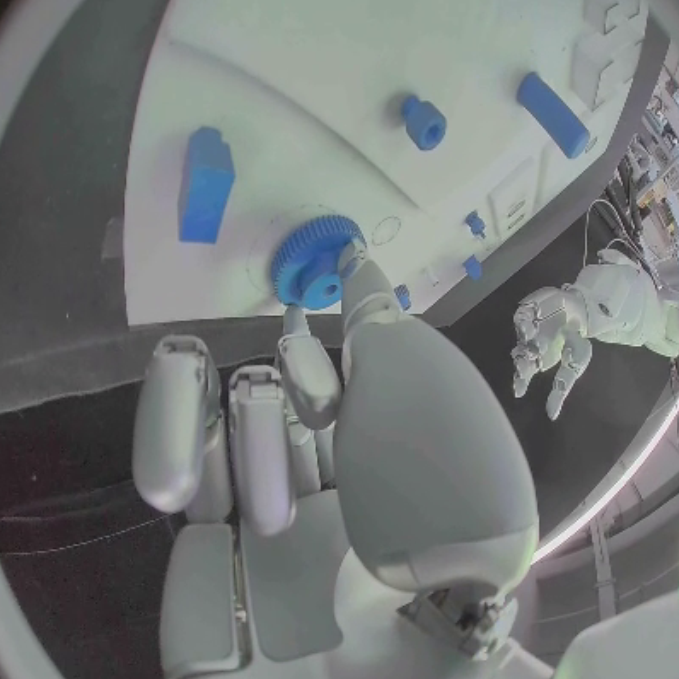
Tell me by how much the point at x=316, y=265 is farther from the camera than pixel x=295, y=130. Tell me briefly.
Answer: About 51 mm.
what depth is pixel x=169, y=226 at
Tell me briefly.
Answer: 78 mm from the camera.
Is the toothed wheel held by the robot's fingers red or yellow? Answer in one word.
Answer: Blue
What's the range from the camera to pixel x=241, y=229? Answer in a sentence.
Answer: It's roughly 99 mm from the lens.
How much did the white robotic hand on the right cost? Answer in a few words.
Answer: Can't tell from the photo.
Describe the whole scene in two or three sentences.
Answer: A light-coloured robotic hand in the foreground reaches toward a pale board and touches a blue toothed wheel. Several other blue parts of different shapes are on the board, and a second robotic hand is visible on the right. The surroundings are dark, with cluttered equipment at the right edge.
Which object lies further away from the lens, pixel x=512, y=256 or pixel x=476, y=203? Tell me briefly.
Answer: Pixel x=512, y=256.
